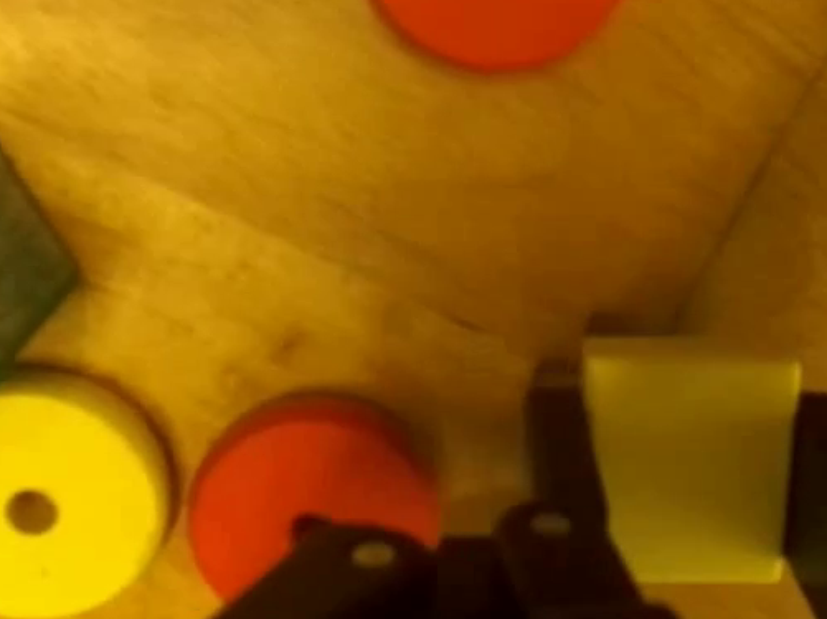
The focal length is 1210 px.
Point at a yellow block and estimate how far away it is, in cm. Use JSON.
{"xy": [687, 400], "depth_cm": 15.8}
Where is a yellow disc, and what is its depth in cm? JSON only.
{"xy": [35, 482], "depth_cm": 17.6}
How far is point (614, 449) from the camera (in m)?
0.160
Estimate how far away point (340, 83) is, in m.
0.166
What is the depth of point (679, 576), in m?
0.165
